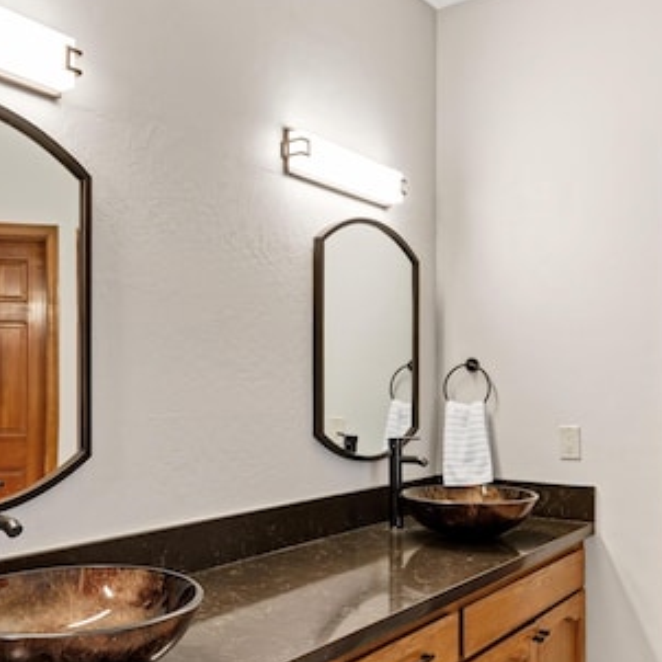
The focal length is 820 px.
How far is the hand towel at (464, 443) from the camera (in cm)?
298.2
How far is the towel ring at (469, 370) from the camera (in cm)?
306.1
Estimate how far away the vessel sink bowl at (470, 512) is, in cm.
240.0
